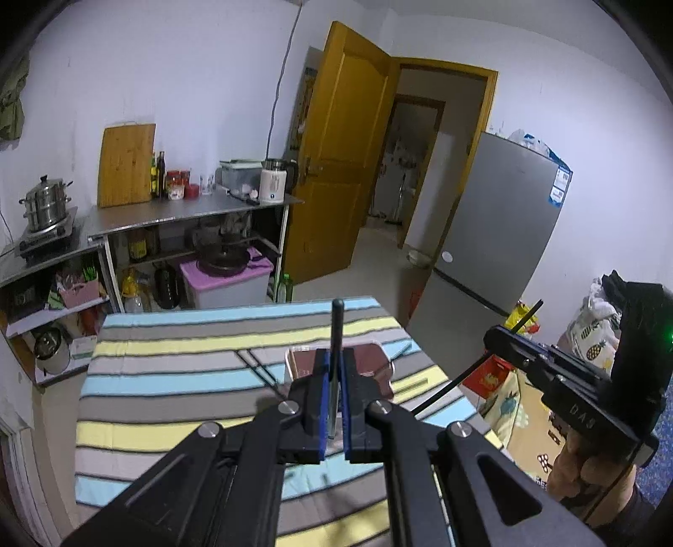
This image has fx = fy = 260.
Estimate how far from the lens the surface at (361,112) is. 153.9 cm
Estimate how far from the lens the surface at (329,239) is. 205.9 cm
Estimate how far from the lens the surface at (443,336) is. 135.9 cm
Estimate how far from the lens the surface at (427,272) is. 282.5 cm
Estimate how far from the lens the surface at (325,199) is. 178.5 cm
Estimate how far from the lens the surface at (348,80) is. 128.5 cm
